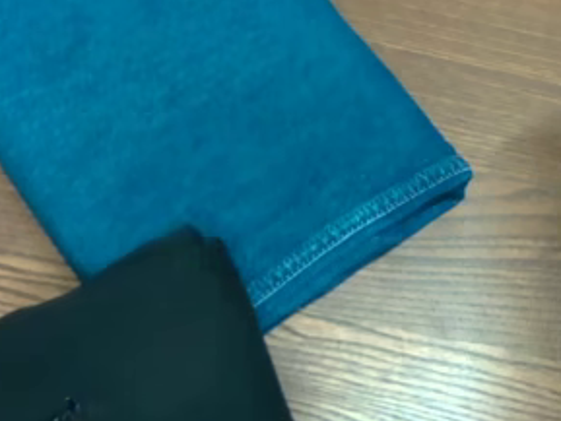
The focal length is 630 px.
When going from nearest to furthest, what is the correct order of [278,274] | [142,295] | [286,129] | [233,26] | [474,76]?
[142,295] → [278,274] → [286,129] → [233,26] → [474,76]

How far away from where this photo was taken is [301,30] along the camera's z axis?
41.2 cm

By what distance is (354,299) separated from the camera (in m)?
0.396

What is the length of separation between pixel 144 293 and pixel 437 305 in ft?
0.593

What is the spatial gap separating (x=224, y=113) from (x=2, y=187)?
0.151 metres

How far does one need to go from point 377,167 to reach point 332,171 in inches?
1.03

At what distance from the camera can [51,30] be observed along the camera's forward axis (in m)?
0.410

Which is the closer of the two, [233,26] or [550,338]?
[550,338]

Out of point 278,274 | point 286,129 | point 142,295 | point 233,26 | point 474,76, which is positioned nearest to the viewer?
point 142,295

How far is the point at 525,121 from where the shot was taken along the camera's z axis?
17.47 inches

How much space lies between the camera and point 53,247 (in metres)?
0.415

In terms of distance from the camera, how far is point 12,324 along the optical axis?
324 mm

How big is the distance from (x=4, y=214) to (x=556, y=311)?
0.352m

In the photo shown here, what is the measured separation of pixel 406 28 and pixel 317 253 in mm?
221

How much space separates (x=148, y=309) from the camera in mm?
314

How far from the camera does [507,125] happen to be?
1.452 ft

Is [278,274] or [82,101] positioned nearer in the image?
[278,274]

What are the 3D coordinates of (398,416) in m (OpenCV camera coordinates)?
(0.070, 0.122, 0.367)

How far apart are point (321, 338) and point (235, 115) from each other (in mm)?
144

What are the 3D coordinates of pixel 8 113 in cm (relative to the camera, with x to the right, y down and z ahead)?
(-15.1, -5.5, 39.5)

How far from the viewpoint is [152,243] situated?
0.327 metres

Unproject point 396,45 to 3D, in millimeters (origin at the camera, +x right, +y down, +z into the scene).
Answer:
(89, -125, 472)

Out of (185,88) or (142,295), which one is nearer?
(142,295)
